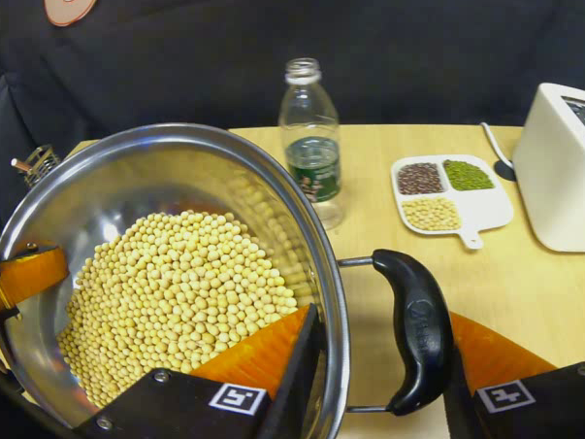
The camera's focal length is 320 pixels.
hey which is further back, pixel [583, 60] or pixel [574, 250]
Pixel [583, 60]
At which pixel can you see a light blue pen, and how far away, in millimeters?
I can't see the light blue pen here.
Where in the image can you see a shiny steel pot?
[133, 179]
